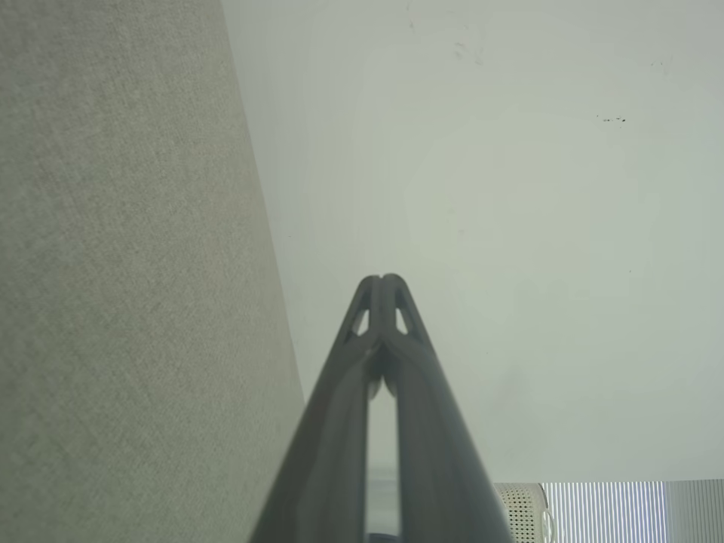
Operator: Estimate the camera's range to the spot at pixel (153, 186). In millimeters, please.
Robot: ~209 mm
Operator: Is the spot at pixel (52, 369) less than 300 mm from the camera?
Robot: Yep
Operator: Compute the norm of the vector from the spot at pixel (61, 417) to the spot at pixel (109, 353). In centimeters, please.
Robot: ~3.2 cm
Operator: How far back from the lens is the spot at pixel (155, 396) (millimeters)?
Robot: ~216 mm
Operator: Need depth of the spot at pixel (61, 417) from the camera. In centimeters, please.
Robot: ~16.1 cm
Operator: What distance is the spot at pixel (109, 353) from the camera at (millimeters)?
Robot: ~184 mm
